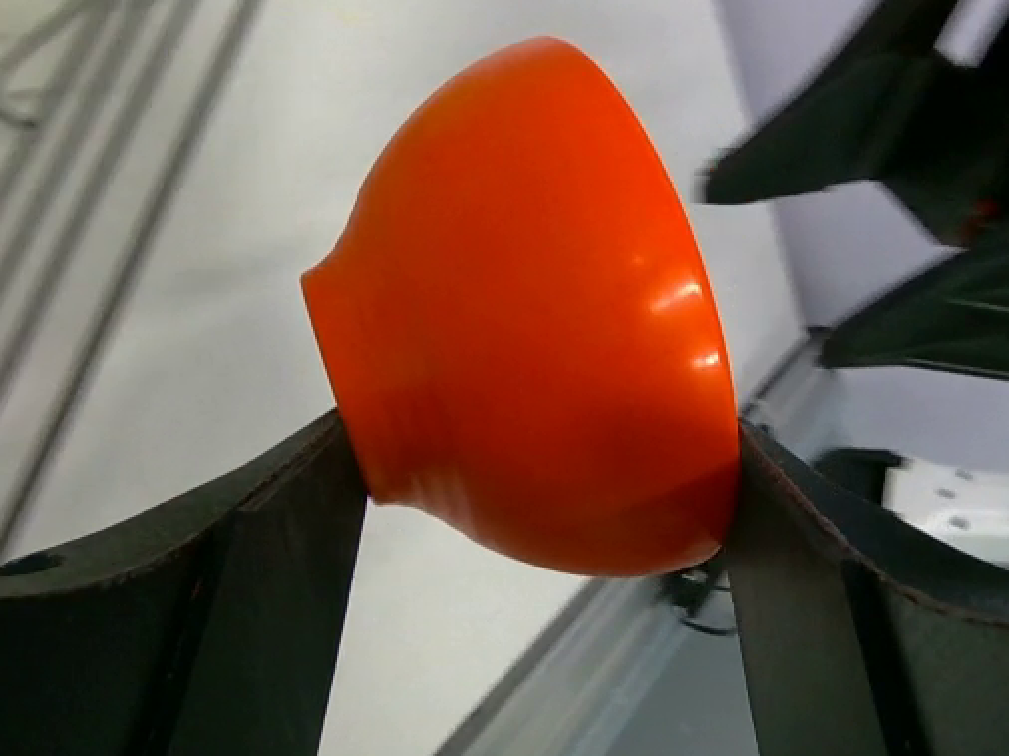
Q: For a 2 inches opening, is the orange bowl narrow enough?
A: No.
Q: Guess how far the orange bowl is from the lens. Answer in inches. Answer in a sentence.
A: Its depth is about 4.6 inches.
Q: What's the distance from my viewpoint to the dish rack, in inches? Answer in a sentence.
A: It's roughly 12.0 inches from the lens.
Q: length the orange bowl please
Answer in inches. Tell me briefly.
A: 3.5 inches or so.
